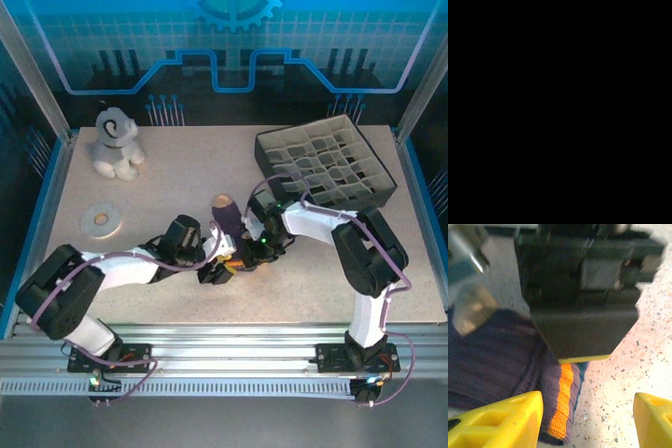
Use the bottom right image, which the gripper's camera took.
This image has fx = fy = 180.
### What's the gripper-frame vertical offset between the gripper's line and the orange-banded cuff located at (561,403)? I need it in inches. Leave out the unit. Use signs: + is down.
+0.5

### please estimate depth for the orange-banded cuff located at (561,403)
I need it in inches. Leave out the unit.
4.3

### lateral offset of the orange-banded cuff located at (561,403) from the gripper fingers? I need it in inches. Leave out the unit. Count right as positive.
-0.6

